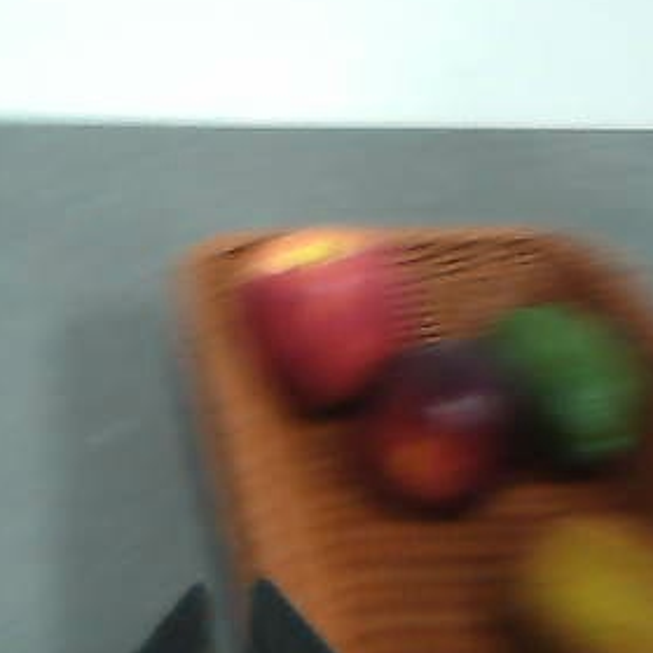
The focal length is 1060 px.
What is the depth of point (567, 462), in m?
0.40
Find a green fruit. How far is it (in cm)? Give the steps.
Location: (576, 370)
Edges: (538, 305), (620, 452)
Apparent size = sqrt((620 - 538)^2 + (452 - 305)^2) = 168 px
True size ≈ 6.7 cm
Distance = focal length * true size / apparent size = 1060 * 6.7 / 168 = 42.3 cm
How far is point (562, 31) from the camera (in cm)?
73.7
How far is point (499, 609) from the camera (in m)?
0.36
